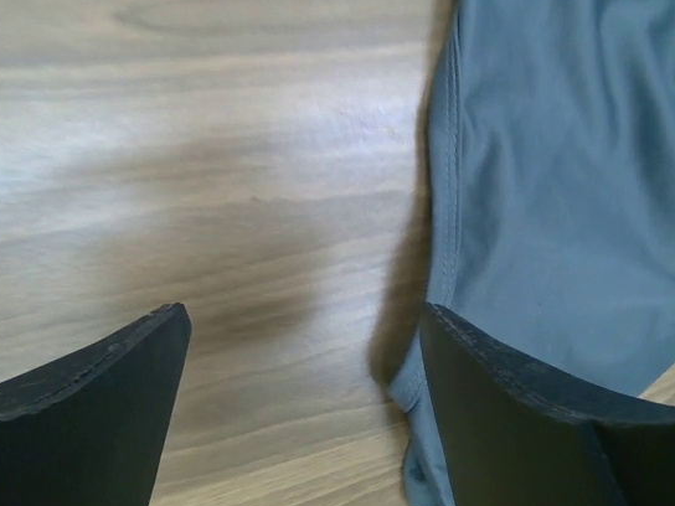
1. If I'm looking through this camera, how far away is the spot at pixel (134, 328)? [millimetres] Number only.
119
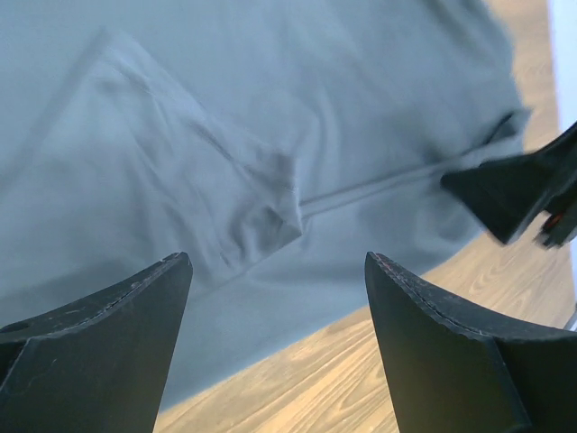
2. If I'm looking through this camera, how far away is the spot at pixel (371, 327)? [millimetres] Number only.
298
